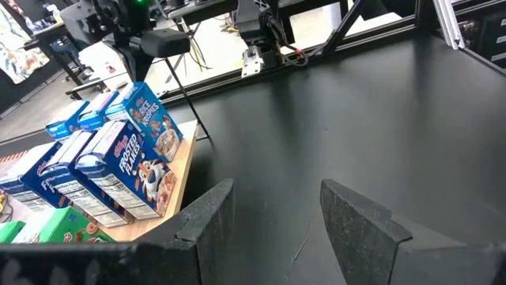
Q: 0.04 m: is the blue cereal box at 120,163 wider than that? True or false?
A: true
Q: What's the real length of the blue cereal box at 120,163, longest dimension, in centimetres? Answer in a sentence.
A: Based on the photo, the length of the blue cereal box at 120,163 is estimated at 12 cm.
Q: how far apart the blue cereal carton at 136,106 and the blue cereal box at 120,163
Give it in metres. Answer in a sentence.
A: The blue cereal carton at 136,106 and the blue cereal box at 120,163 are 0.12 m apart.
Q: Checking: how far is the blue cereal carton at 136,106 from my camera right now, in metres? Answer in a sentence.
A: Relative to the camera, the blue cereal carton at 136,106 sits at a depth of 0.38 m.
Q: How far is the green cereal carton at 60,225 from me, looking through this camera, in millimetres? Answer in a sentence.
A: From the viewpoint of this photo, the green cereal carton at 60,225 is 210 mm away.
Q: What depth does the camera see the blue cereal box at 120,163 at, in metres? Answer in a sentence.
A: From where the picture was taken, the blue cereal box at 120,163 is about 0.29 m away.
